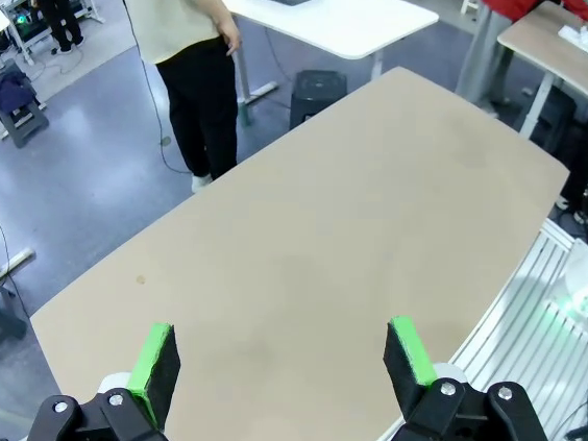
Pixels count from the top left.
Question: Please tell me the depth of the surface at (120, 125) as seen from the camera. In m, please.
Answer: 2.441m.

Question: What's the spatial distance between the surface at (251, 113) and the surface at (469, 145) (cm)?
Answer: 174.7cm.

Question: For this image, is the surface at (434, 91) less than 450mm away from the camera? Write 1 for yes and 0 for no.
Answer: 0

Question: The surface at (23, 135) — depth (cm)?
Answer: 243.4cm.

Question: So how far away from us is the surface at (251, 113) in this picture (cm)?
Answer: 237.9cm.

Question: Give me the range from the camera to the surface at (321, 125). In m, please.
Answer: 0.922m.

